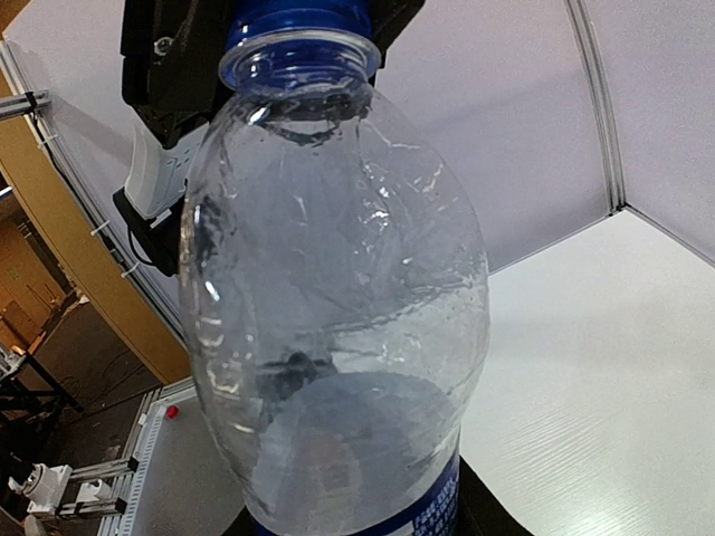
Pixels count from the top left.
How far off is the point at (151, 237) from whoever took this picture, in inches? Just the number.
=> 15.8
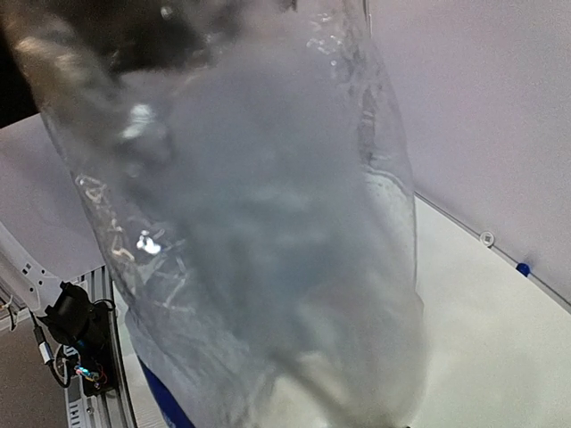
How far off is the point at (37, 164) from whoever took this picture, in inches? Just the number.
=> 18.4
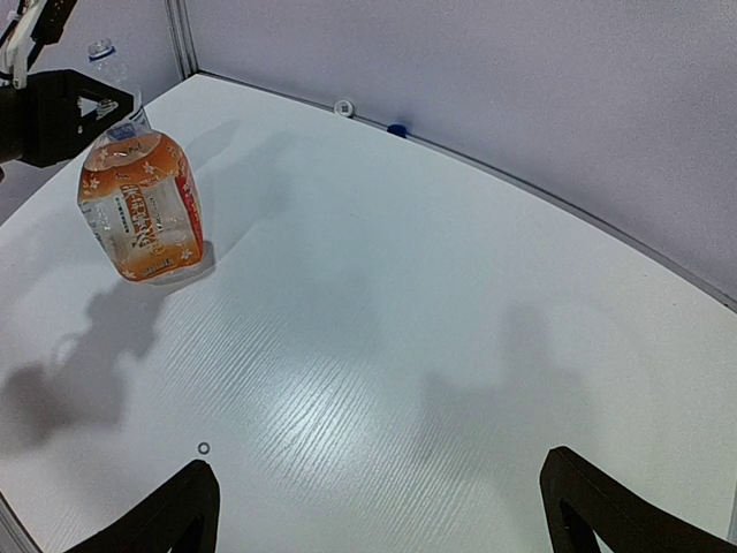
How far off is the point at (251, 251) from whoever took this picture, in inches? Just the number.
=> 17.8
